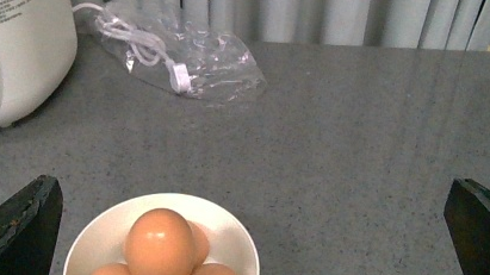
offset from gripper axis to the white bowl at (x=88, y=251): 0.085 m left; 0.176 m down
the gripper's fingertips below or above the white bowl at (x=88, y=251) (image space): above
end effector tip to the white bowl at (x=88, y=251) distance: 0.237 m
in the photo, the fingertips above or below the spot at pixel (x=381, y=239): above
